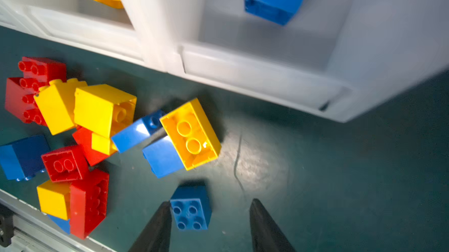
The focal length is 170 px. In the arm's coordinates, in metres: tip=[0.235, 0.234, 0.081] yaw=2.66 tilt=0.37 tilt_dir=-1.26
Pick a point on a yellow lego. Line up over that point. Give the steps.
Yellow lego: pixel (186, 123)
Going straight down, the gripper lands at: (224, 155)
Error right in the picture ≈ -0.030 m
Error up in the picture ≈ 0.032 m
Picture right, in the arm's axes = (cos(yaw), sin(yaw)) = (cos(2.66), sin(2.66)) = (-0.886, 0.463)
Picture up, in the arm's axes = (-sin(yaw), cos(yaw)) = (-0.463, -0.886)
Move = error right × picture right + error up × picture up = -0.030 × (-0.886, 0.463) + 0.032 × (-0.463, -0.886) = (0.012, -0.042) m
Goal = tip + move = (0.235, 0.234) + (0.012, -0.042) = (0.247, 0.192) m
Length of the move = √(0.012² + (-0.042)²) = 0.044 m
Lined up before the move (within 0.02 m)? 0.044 ≥ 0.02, so no
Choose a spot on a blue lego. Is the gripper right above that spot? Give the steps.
Blue lego: pixel (189, 201)
Going straight down, the gripper lands at: (224, 155)
Error right in the picture ≈ -0.029 m
Error up in the picture ≈ -0.039 m
Picture right, in the arm's axes = (cos(yaw), sin(yaw)) = (cos(2.66), sin(2.66)) = (-0.886, 0.463)
Picture up, in the arm's axes = (-sin(yaw), cos(yaw)) = (-0.463, -0.886)
Move = error right × picture right + error up × picture up = -0.029 × (-0.886, 0.463) + (-0.039) × (-0.463, -0.886) = (0.044, 0.021) m
Goal = tip + move = (0.235, 0.234) + (0.044, 0.021) = (0.279, 0.255) m
Length of the move = √(0.044² + 0.021²) = 0.049 m
Lined up (within 0.02 m)? 0.049 ≥ 0.02, so no
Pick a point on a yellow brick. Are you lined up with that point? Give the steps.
Yellow brick: pixel (105, 106)
Going straight down, the gripper lands at: (224, 155)
Error right in the picture ≈ -0.096 m
Error up in the picture ≈ 0.046 m
Picture right, in the arm's axes = (cos(yaw), sin(yaw)) = (cos(2.66), sin(2.66)) = (-0.886, 0.463)
Picture up, in the arm's axes = (-sin(yaw), cos(yaw)) = (-0.463, -0.886)
Move = error right × picture right + error up × picture up = -0.096 × (-0.886, 0.463) + 0.046 × (-0.463, -0.886) = (0.064, -0.085) m
Goal = tip + move = (0.235, 0.234) + (0.064, -0.085) = (0.299, 0.149) m
Length of the move = √(0.064² + (-0.085)²) = 0.106 m
Lined up (within 0.02 m)? 0.106 ≥ 0.02, so no
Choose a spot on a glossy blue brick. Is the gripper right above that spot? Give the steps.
Glossy blue brick: pixel (139, 131)
Going straight down, the gripper lands at: (224, 155)
Error right in the picture ≈ -0.067 m
Error up in the picture ≈ 0.027 m
Picture right, in the arm's axes = (cos(yaw), sin(yaw)) = (cos(2.66), sin(2.66)) = (-0.886, 0.463)
Picture up, in the arm's axes = (-sin(yaw), cos(yaw)) = (-0.463, -0.886)
Move = error right × picture right + error up × picture up = -0.067 × (-0.886, 0.463) + 0.027 × (-0.463, -0.886) = (0.047, -0.055) m
Goal = tip + move = (0.235, 0.234) + (0.047, -0.055) = (0.282, 0.179) m
Length of the move = √(0.047² + (-0.055)²) = 0.072 m
Lined up (within 0.02 m)? 0.072 ≥ 0.02, so no
